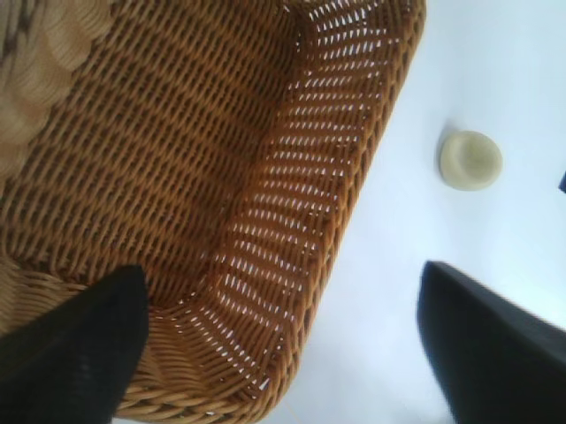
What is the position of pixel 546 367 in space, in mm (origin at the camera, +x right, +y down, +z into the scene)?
(39, 26, 70)

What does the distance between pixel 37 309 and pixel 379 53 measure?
0.23 metres

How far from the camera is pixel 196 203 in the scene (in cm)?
28.3

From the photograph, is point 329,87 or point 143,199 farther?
point 329,87

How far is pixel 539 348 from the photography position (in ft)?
0.25

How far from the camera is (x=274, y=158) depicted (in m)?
0.30

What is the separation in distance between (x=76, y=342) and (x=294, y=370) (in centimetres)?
16.8

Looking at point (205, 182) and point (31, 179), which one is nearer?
point (31, 179)

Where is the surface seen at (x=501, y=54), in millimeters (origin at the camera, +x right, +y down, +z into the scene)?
(227, -155, 490)

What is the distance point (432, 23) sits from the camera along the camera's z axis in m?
0.43

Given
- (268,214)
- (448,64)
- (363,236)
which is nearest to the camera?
(268,214)

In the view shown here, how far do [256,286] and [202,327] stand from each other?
3.9 cm

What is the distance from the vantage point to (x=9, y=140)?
0.20 meters

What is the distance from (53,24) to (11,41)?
1.8cm

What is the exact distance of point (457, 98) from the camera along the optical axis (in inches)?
17.91

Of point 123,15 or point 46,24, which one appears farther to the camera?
point 123,15

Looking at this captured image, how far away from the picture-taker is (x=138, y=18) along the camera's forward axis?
251 mm

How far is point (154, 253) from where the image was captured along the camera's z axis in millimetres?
268

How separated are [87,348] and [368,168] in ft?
0.66

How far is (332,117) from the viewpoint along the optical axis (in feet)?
0.94

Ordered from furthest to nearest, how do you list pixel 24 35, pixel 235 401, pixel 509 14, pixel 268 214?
pixel 509 14, pixel 268 214, pixel 235 401, pixel 24 35

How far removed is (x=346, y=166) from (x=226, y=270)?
9.8 cm

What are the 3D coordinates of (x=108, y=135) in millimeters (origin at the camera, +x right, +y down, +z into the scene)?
(-98, -35, 249)
